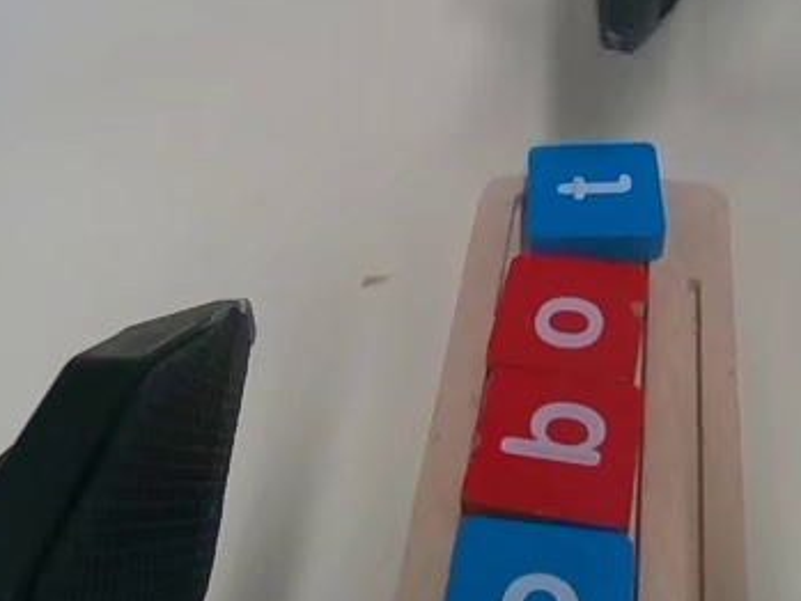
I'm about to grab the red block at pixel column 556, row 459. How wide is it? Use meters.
0.029 m

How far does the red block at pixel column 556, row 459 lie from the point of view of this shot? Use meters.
0.167 m

